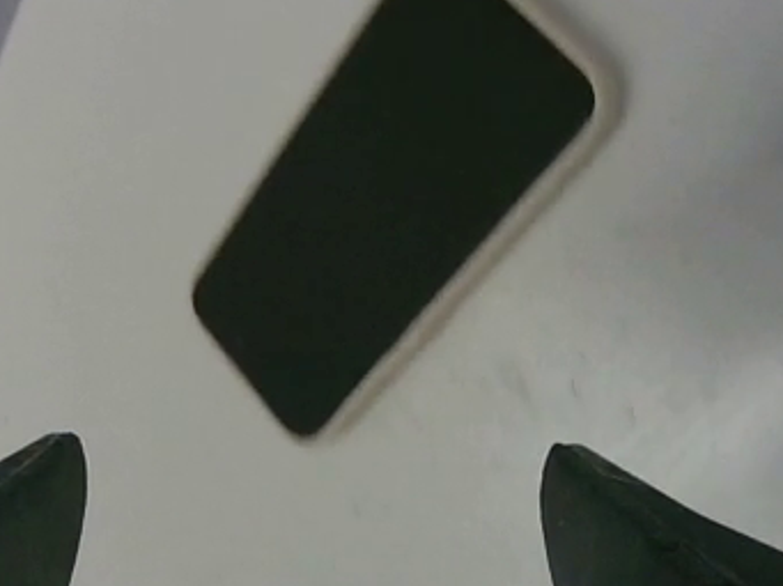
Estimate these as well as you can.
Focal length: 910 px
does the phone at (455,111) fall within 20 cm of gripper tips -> yes
